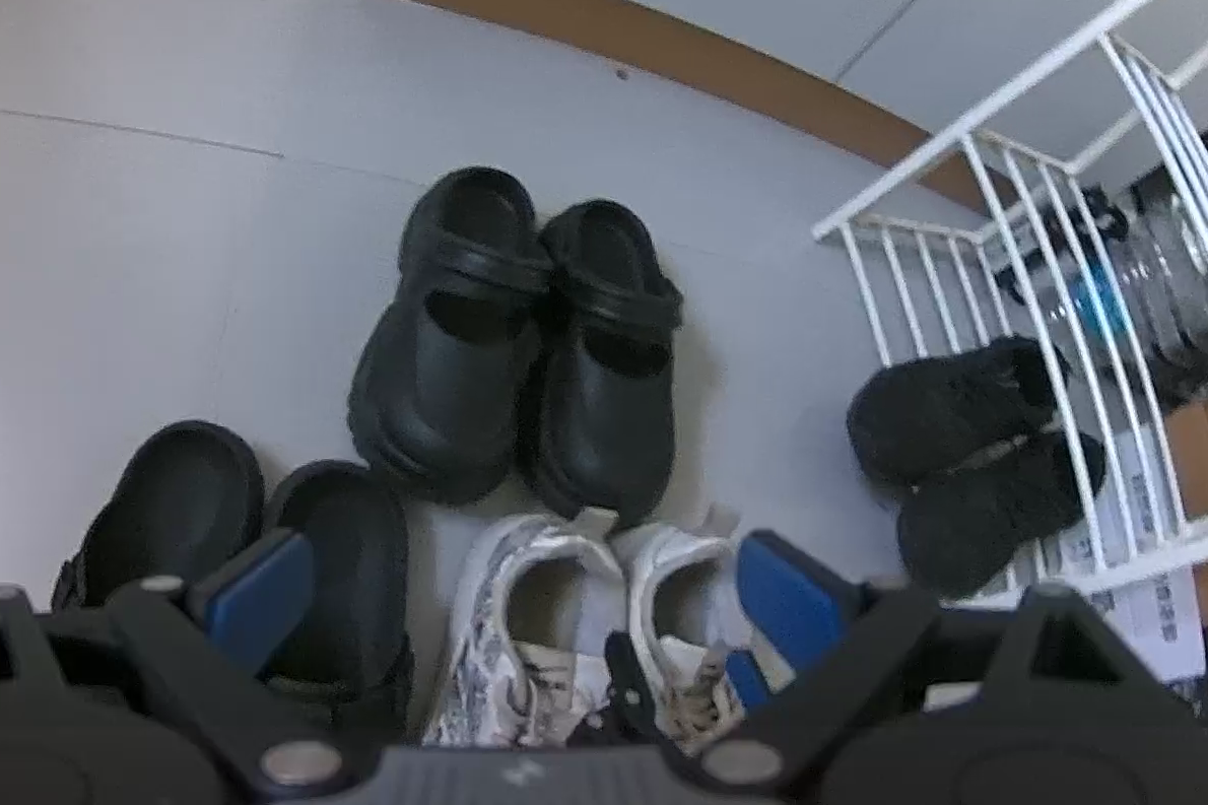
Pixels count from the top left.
Q1. If the white shoe rack at pixel [932, 276] were knocked straight sideways toward the farther of the photo's left and right edges, which edge would it head for, right or left?
a. right
b. left
A1. b. left

Q2. In a y-up frame laid over the photo, is the y component of the offset vector from the white patterned shoe at pixel [537, 611] toward the black shoe at pixel [447, 358] negative or positive?
a. negative
b. positive
A2. b. positive

